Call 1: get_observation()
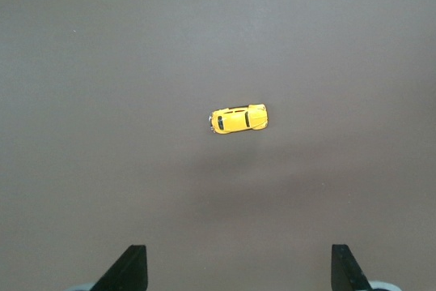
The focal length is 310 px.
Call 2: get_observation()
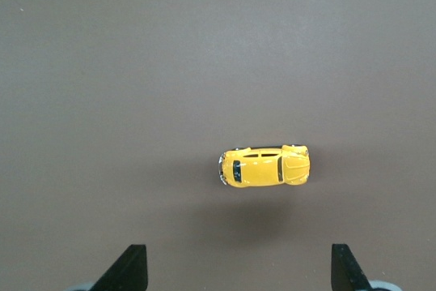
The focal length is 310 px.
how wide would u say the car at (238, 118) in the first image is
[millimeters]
44
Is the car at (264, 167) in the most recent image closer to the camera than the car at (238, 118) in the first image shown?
Yes.
